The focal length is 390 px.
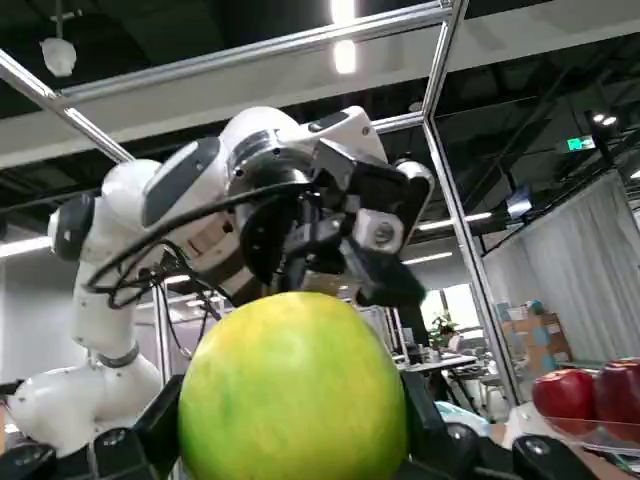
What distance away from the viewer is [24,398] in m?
0.616

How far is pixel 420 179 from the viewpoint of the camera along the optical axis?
24.6cm

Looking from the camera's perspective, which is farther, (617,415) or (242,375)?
(617,415)

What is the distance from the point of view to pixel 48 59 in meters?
1.785

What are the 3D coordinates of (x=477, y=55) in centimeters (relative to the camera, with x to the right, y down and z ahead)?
(106.6, -127.2, 262.4)

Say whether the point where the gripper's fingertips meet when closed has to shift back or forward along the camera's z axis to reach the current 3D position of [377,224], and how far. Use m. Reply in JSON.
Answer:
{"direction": "forward", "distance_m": 0.055}

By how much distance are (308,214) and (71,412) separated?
0.640 m

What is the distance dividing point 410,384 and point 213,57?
3.620 feet

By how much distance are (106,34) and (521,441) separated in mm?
3148

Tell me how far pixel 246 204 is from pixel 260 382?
175mm

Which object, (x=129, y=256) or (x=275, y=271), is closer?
(x=275, y=271)

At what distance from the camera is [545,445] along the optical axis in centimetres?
9.2

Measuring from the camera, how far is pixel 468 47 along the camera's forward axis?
263.4 cm

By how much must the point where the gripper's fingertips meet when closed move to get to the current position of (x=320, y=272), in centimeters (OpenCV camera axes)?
(0.8, -3.6, 8.2)

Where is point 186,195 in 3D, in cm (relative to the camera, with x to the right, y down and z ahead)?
(-10.9, -3.7, 31.1)

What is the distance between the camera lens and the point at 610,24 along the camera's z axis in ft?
8.536

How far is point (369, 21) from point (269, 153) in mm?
918

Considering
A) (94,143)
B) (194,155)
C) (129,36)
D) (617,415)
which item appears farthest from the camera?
(129,36)

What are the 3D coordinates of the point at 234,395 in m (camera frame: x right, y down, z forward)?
(-0.024, 0.043, 0.108)

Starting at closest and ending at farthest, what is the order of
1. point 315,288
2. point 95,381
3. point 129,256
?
point 315,288, point 129,256, point 95,381

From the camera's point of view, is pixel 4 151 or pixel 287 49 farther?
pixel 4 151

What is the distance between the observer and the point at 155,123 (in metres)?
2.707

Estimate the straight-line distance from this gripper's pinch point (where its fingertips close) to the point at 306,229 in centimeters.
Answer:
10.2

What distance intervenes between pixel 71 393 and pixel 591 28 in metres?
3.433

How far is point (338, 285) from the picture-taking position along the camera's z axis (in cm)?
24.6

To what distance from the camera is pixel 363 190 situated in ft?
0.700

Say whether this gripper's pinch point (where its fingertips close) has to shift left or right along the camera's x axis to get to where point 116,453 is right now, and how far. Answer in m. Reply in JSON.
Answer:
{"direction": "left", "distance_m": 0.041}
